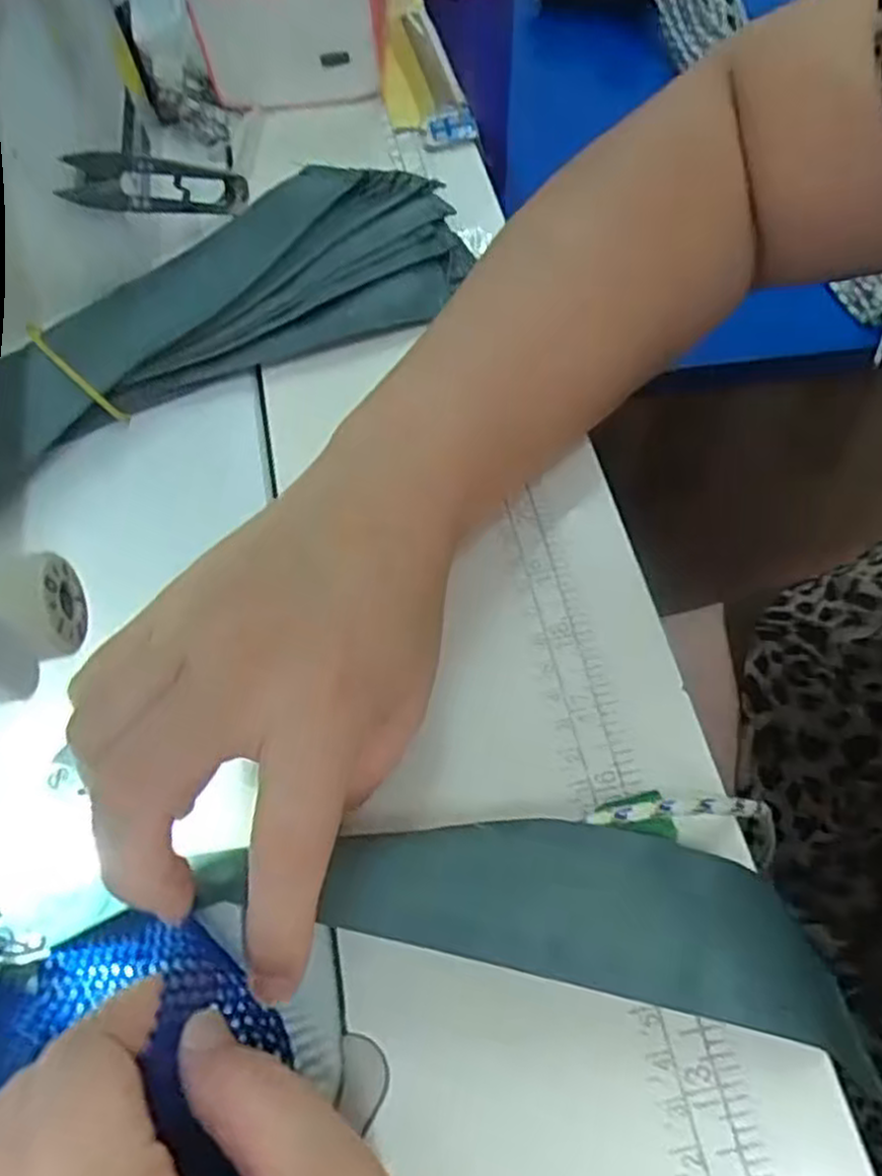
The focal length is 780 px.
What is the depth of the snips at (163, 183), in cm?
34.0
